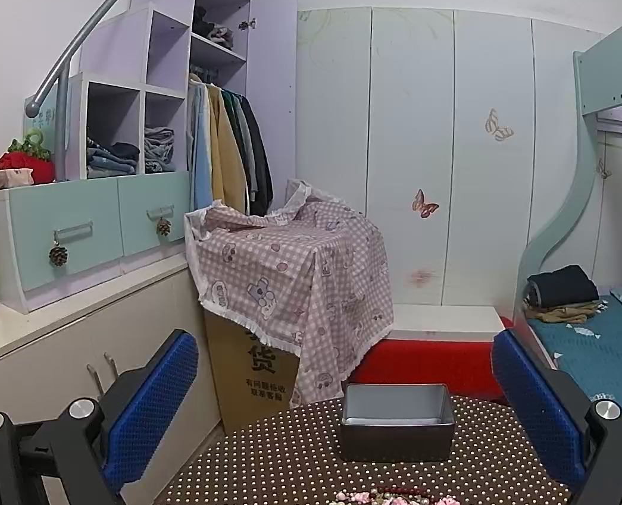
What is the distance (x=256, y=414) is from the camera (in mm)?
1299

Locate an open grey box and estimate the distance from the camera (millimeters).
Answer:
(395, 420), 415 millimeters

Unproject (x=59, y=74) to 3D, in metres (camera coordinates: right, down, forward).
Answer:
(-0.681, -0.447, 0.719)

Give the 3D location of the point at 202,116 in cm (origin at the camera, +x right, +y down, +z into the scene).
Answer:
(-41.8, -50.3, 128.5)

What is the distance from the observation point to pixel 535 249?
5.015 ft

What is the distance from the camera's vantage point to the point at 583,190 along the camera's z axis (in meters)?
1.387

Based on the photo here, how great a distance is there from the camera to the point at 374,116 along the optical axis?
163.8cm

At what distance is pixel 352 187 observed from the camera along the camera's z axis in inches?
68.53

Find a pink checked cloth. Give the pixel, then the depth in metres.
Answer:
[286,260], 1.084 metres

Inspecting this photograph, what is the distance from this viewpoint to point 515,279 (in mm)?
1609

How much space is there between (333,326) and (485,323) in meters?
0.766

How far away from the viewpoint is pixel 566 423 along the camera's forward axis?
2.44 inches

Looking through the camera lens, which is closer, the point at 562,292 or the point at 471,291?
the point at 562,292

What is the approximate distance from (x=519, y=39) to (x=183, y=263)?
176.7cm

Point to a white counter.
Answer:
[19, 331]

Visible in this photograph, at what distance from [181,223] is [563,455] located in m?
1.345

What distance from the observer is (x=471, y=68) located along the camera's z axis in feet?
4.756

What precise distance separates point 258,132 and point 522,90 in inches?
50.16

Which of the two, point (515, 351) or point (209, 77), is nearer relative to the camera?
point (515, 351)

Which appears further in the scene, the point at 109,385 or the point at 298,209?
the point at 298,209
